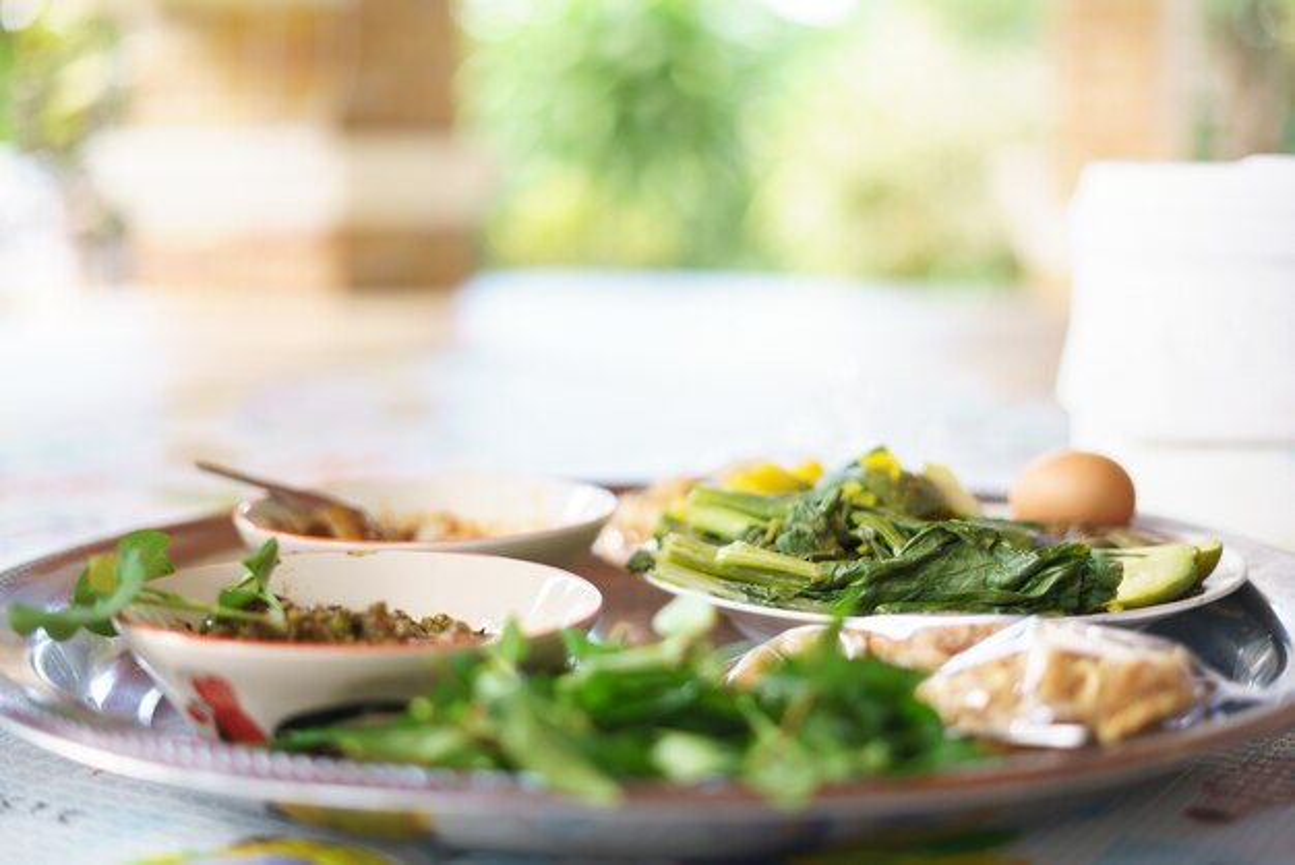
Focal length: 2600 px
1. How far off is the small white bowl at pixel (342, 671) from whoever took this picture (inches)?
33.2 inches
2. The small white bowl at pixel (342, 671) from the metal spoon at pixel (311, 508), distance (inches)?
12.6 inches
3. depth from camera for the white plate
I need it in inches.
39.1 inches
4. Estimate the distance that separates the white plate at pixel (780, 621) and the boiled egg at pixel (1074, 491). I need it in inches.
8.6 inches
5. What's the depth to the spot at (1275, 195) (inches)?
47.6 inches
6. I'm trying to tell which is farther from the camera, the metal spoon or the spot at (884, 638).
the metal spoon
